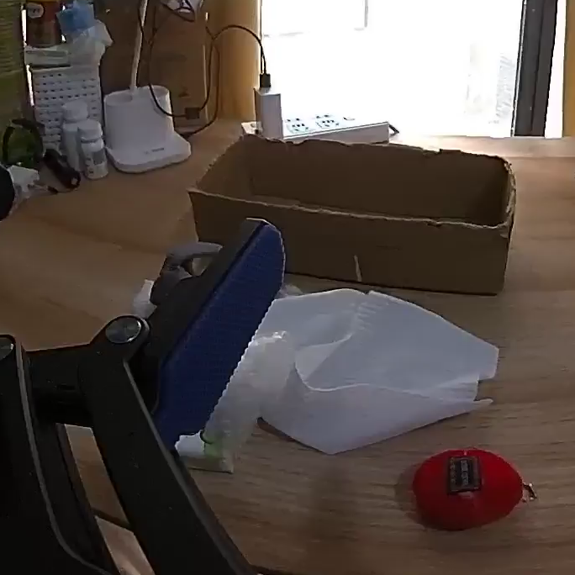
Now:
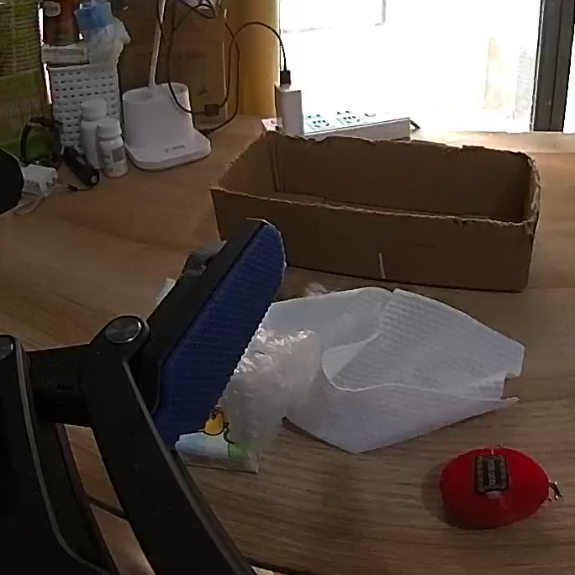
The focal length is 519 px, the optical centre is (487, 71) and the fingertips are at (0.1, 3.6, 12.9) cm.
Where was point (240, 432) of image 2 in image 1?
[216, 431]
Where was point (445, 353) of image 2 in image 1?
[418, 355]
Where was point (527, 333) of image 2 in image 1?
[501, 335]
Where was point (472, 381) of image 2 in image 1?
[445, 382]
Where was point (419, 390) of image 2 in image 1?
[392, 391]
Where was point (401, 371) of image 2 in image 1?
[374, 372]
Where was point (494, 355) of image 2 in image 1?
[468, 357]
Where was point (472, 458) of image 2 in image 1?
[445, 459]
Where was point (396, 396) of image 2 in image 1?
[368, 397]
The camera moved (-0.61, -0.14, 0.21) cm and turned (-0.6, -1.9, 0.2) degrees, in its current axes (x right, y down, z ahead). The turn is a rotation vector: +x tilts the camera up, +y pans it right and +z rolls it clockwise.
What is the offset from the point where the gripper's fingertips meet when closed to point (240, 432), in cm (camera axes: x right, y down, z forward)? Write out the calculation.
Match in image 1: (216, 431)
Lens distortion: too large to triangulate
Depth by eye: about 18.3 cm
Right of the camera: about -11.9 cm
Down from the camera: about 17.3 cm
From the fingertips = (right, down, depth) - fingertips = (-11.9, 17.3, 18.3) - (0.1, 3.6, 12.9) = (-12.0, 13.7, 5.4) cm
Between the fingers? no
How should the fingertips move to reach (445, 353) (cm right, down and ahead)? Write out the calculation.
Match in image 1: (418, 355)
Lens distortion: too large to triangulate
Depth by eye: about 26.2 cm
Right of the camera: about -2.4 cm
Down from the camera: about 16.0 cm
From the fingertips = (right, down, depth) - fingertips = (-2.4, 16.0, 26.2) - (0.1, 3.6, 12.9) = (-2.5, 12.4, 13.3) cm
Between the fingers? no
